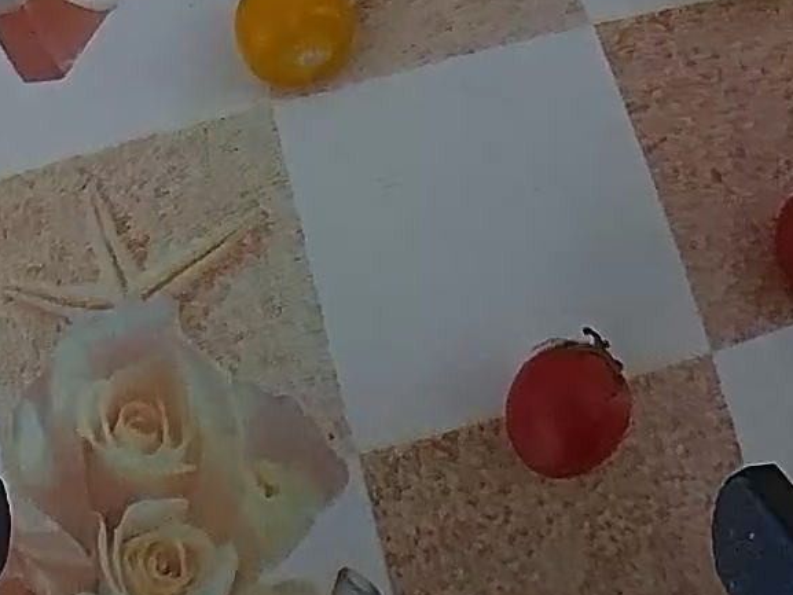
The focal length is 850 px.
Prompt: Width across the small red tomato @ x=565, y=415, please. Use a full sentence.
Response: For the small red tomato @ x=565, y=415, the width is 21 mm.

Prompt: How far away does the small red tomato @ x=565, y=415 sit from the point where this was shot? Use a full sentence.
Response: The camera's distance to the small red tomato @ x=565, y=415 comes out to 122 mm.

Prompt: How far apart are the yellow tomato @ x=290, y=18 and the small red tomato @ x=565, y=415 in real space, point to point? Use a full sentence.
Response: The estimated distance from the small red tomato @ x=565, y=415 to the yellow tomato @ x=290, y=18 is 81 mm.

